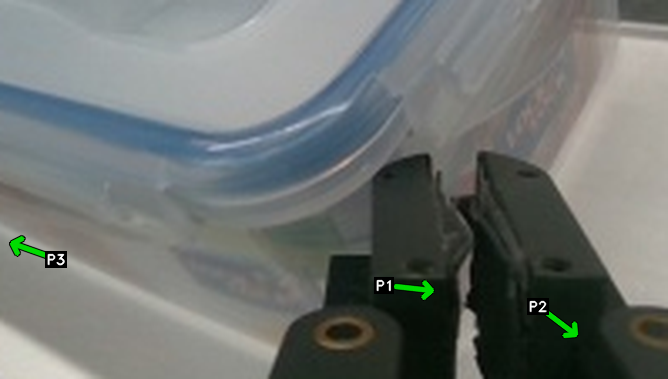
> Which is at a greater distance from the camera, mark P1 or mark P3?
Mark P3.
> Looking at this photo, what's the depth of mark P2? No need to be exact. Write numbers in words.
Seven centimetres.
